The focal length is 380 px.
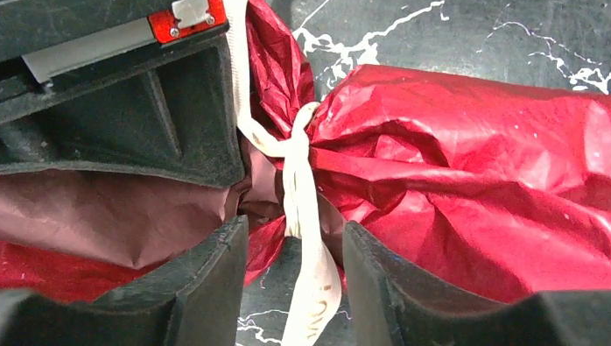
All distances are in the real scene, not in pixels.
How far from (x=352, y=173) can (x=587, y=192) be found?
0.083 m

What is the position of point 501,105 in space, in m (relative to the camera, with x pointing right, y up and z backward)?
(0.073, 0.025, -0.142)

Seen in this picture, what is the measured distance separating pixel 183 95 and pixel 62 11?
1.96 inches

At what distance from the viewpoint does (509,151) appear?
0.135 meters

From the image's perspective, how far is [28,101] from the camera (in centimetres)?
9.0

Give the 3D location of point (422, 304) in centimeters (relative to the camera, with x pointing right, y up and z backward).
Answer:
(2.0, -2.3, -6.5)

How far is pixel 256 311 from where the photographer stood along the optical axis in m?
0.197

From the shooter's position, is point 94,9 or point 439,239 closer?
point 94,9

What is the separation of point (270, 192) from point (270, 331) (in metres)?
0.082

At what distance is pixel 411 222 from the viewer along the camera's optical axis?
146 mm

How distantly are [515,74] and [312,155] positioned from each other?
0.118 meters

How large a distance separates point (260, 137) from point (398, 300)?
0.313ft

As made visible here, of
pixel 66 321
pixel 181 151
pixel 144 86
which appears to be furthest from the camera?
pixel 181 151

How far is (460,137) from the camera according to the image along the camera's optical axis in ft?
0.446

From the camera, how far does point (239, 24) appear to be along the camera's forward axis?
142 mm

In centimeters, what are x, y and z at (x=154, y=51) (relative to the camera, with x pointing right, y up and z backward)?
(-4.0, 3.2, -10.0)

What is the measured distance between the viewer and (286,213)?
15.9 cm

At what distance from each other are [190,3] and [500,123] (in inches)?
4.37

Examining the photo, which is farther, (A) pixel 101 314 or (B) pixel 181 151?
(B) pixel 181 151

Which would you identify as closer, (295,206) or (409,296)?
(409,296)

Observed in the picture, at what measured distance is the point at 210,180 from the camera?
0.151 metres

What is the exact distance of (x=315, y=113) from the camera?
0.159 meters

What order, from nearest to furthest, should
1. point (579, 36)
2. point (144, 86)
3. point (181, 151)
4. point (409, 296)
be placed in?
point (409, 296)
point (144, 86)
point (181, 151)
point (579, 36)
